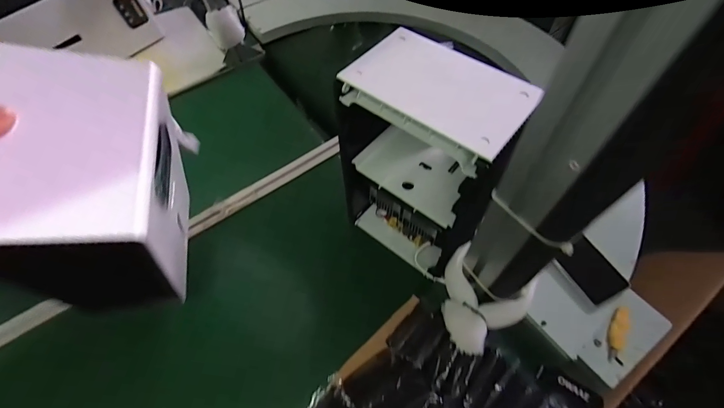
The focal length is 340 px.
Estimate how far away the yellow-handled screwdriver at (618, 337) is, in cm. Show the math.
Edges: (625, 306), (609, 361)
Real size parallel to the image plane ≈ 8.8 cm
Apparent size = √((625 − 609)² + (361 − 306)²) = 57 px
Depth = focal length × real size / apparent size = 340 × 8.8 / 57 = 52.5 cm
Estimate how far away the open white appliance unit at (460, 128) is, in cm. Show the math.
Edges: (523, 79), (425, 274)
Real size parallel to the image plane ≈ 33.7 cm
Apparent size = √((523 − 425)² + (274 − 79)²) = 218 px
Depth = focal length × real size / apparent size = 340 × 33.7 / 218 = 52.6 cm
